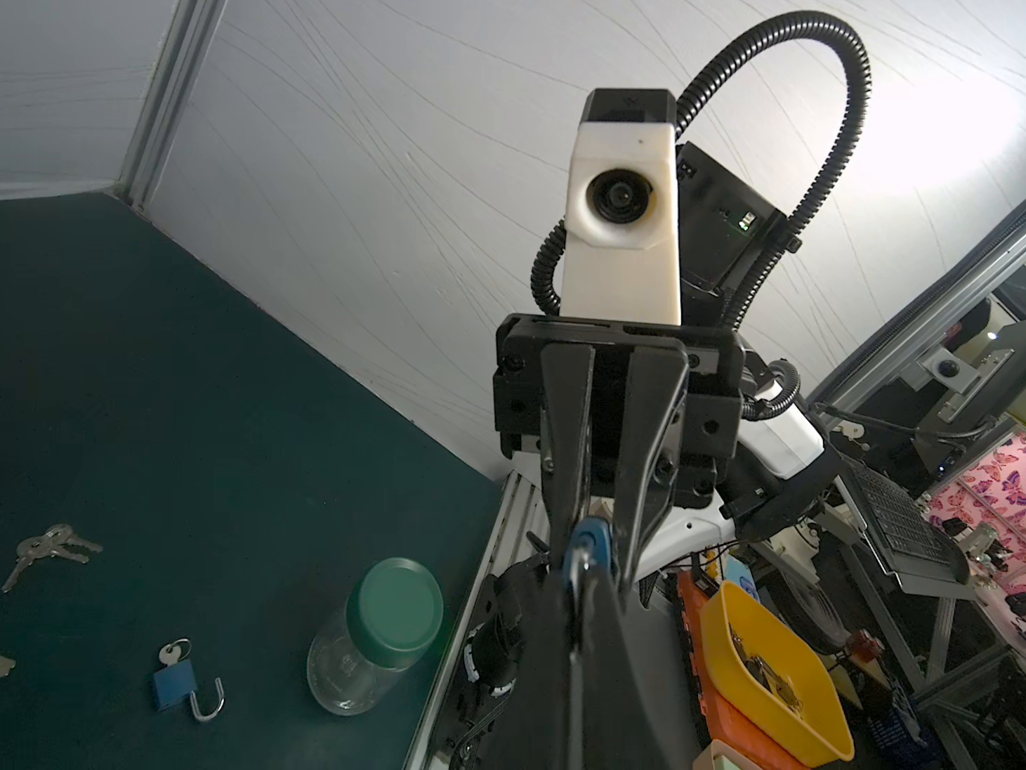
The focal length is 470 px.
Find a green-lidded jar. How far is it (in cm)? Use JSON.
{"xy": [378, 634], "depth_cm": 38.5}
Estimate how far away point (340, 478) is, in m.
0.596
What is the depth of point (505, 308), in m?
0.731
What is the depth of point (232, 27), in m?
0.656
